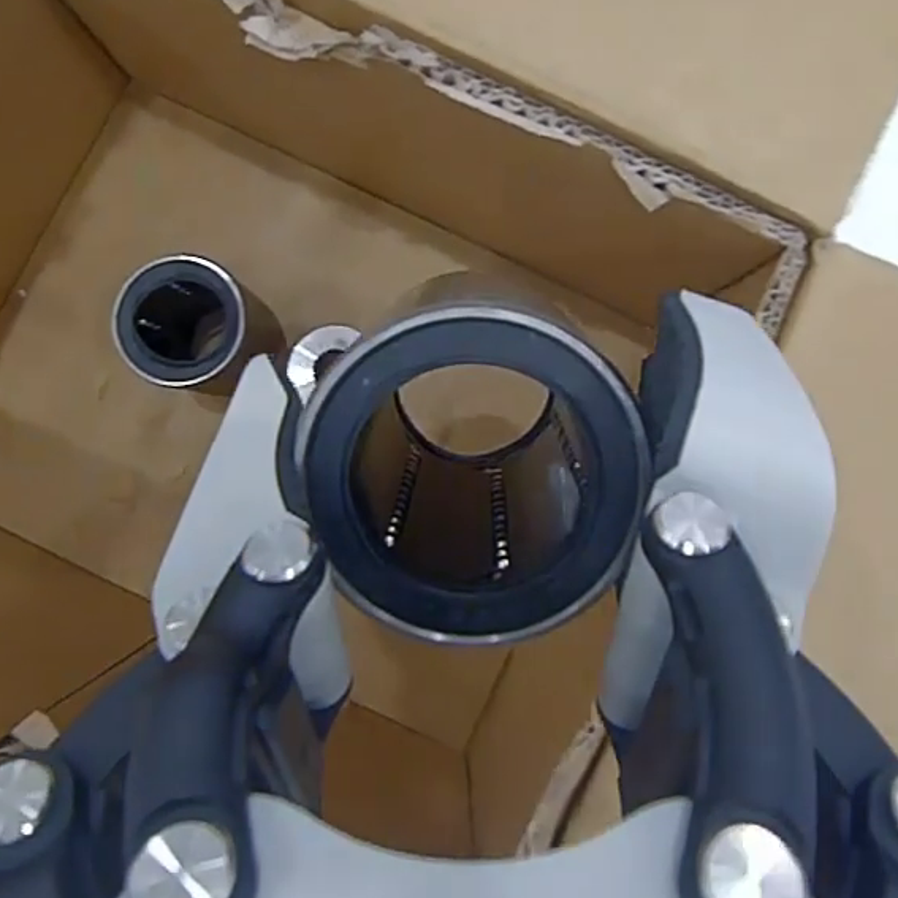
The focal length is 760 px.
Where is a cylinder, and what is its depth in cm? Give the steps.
Pixel: (186, 323)
Opposite edges: (146, 377), (240, 283)
Size in pixels = √((240 - 146)² + (377 - 283)²) = 133 px
Real size ≈ 5.0 cm
Distance = focal length × real size / size in pixels = 760 × 5.0 / 133 = 28.6 cm
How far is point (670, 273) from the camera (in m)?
0.288
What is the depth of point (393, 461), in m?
0.127
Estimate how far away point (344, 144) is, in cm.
31.6
